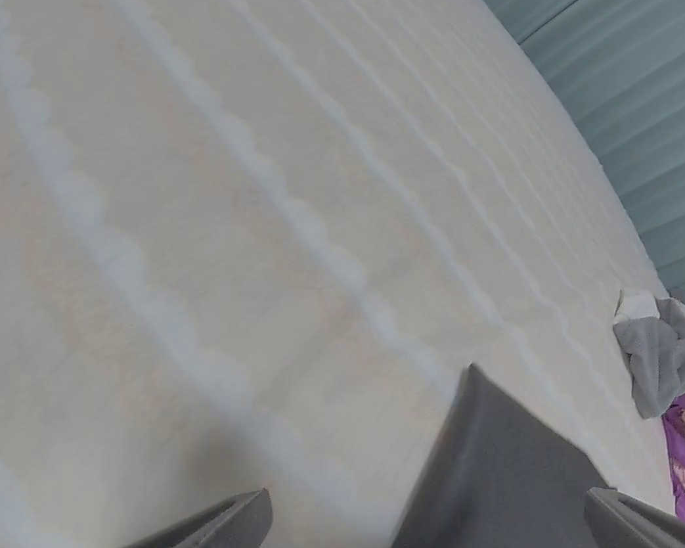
**Question:** Which sits closer to the camera, point 282,99 or point 666,333, in this frame?
**Answer:** Point 282,99

**Question:** I want to know how far point 148,444 is from the camera.
**Answer:** 0.096 m

**Question:** Which of point 369,256 or point 169,460 is the shorter distance from the camera?
**Answer:** Point 169,460

**Question:** Say the depth of point 316,196.
**Answer:** 0.179 m

**Question:** Distance from camera to point 184,533: does it exceed 0.11 m? Answer yes or no.
**Answer:** No

**Question:** I want to know how far point 666,333 is from point 369,256.
**Answer:** 0.465 m

